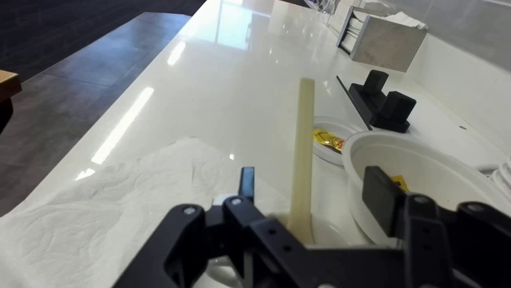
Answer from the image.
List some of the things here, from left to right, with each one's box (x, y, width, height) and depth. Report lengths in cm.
1. white paper napkin: [0, 138, 289, 150], 18.7 cm
2. small white plate: [313, 116, 51, 50], 38.4 cm
3. yellow packet: [313, 128, 32, 24], 36.2 cm
4. white lid stack: [341, 17, 21, 35], 76.8 cm
5. white bowl: [343, 132, 168, 114], 27.9 cm
6. black plastic part: [347, 70, 69, 63], 41.6 cm

